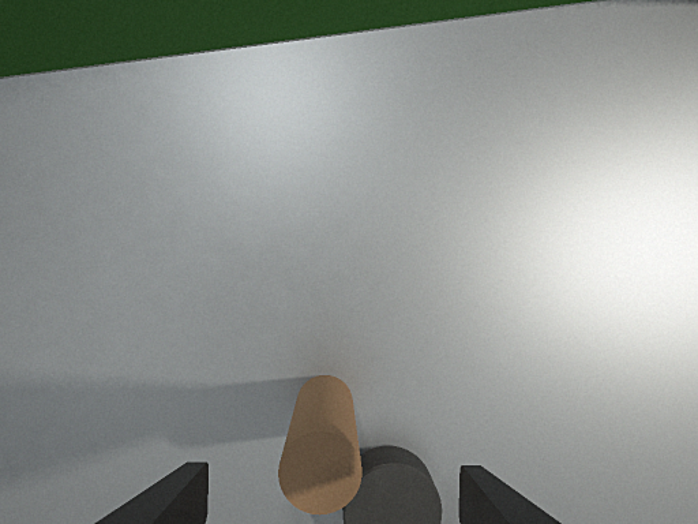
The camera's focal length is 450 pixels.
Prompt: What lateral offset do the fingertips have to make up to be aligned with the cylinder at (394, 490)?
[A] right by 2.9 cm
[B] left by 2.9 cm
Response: A

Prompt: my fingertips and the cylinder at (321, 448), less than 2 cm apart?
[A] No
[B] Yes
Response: A

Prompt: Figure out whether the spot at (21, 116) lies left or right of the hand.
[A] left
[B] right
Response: A

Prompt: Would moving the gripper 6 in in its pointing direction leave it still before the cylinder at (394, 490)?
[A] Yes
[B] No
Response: B

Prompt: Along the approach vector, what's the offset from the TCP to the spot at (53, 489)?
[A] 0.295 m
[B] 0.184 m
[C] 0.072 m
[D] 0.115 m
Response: D

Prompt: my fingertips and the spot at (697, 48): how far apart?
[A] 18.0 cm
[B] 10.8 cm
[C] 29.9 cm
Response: C

